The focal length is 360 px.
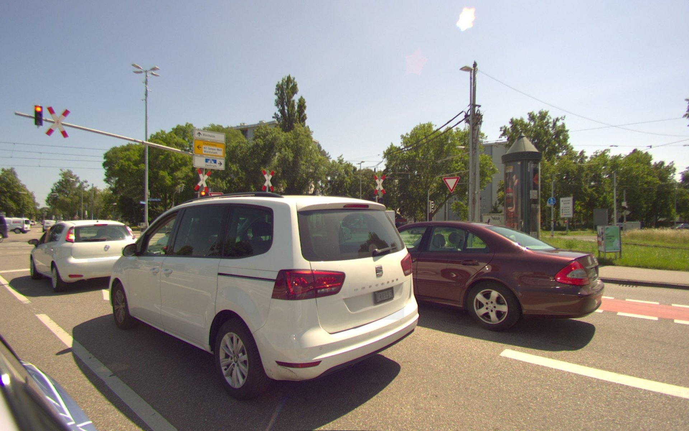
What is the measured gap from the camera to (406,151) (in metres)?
64.2

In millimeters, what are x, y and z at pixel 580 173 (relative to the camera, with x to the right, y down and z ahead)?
(49446, -8101, 73505)

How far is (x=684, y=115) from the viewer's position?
3232cm

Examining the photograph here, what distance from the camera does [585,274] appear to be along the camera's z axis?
4.16 m

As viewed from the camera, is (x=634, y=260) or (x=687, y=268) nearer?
(x=687, y=268)

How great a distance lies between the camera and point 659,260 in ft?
37.3

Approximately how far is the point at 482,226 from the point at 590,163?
90441 mm

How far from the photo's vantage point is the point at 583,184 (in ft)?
238

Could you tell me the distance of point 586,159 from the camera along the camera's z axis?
7448cm

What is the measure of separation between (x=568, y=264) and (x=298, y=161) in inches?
2018

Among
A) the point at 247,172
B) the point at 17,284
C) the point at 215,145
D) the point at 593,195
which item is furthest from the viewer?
the point at 593,195

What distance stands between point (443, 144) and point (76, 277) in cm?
5859

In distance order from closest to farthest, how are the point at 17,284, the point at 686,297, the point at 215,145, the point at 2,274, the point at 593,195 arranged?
the point at 686,297 → the point at 17,284 → the point at 2,274 → the point at 215,145 → the point at 593,195

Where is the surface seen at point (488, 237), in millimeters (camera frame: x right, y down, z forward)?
(2080, 313, 4988)

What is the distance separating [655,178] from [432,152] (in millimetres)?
52721

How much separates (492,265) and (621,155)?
3680 inches

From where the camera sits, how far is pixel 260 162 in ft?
175

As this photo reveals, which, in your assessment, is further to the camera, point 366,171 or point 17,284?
point 366,171

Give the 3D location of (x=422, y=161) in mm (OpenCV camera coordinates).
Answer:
(14001, -8553, 59975)

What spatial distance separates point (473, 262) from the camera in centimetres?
477

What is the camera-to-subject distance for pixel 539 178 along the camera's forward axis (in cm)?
1593

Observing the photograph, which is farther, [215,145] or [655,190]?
[655,190]

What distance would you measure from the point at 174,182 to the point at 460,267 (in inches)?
2265
